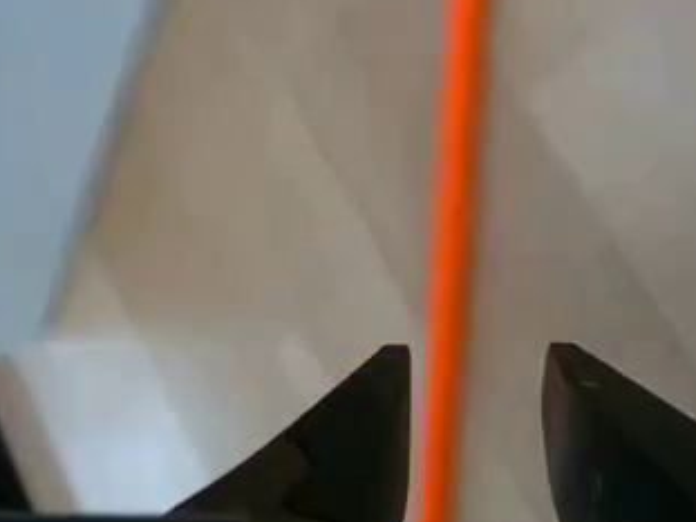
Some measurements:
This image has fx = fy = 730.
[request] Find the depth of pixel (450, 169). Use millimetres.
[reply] 148 millimetres
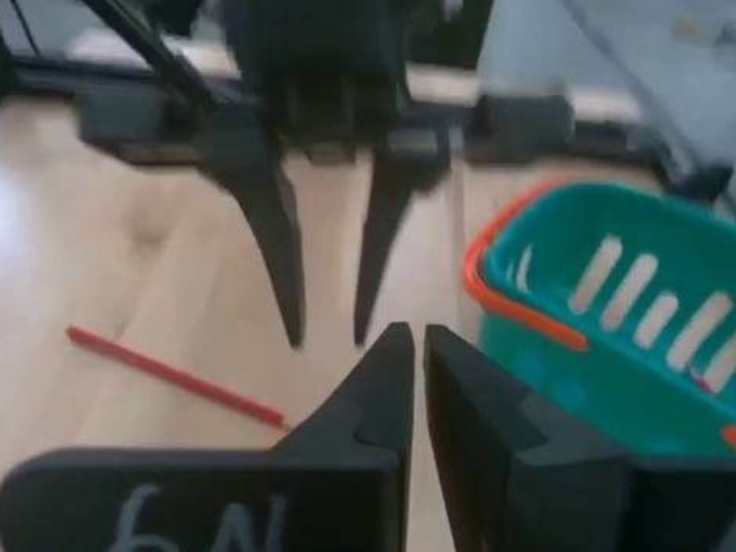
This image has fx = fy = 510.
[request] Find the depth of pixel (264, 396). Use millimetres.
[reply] 321 millimetres
